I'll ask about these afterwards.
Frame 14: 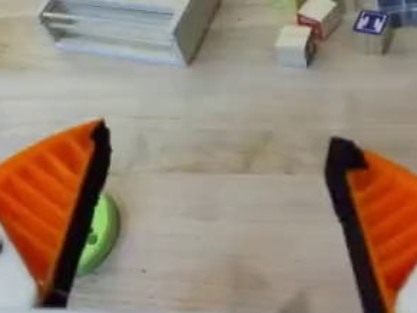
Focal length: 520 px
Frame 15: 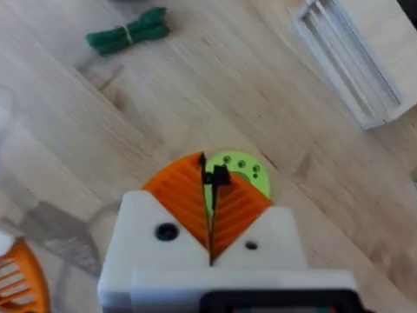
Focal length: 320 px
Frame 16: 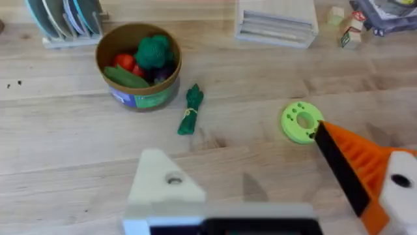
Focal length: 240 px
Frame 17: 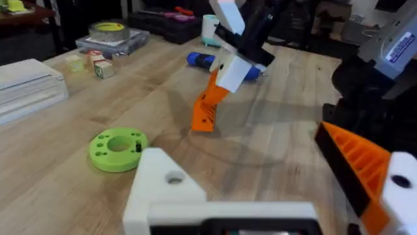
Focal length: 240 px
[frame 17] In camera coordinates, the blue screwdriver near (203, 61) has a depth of 65.2 cm.
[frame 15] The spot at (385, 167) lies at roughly 44.6 cm from the camera.
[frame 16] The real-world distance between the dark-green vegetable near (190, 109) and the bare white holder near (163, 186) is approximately 34.5 cm.
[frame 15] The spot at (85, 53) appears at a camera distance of 38.4 cm.
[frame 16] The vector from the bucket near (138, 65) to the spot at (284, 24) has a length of 35.3 cm.
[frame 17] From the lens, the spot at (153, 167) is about 16.4 cm away.
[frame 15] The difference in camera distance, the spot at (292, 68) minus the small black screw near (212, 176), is 24.9 cm.
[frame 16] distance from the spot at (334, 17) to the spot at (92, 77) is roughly 60.1 cm
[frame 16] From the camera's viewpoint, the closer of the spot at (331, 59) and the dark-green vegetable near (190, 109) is the dark-green vegetable near (190, 109).
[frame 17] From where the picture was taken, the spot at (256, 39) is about 32.4 cm away.
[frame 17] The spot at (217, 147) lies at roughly 41.9 cm from the camera.
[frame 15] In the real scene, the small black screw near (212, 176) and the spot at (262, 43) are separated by 30.4 cm, point to point.
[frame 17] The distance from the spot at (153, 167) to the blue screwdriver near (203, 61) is 52.5 cm.
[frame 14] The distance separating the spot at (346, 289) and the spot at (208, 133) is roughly 19.2 cm.
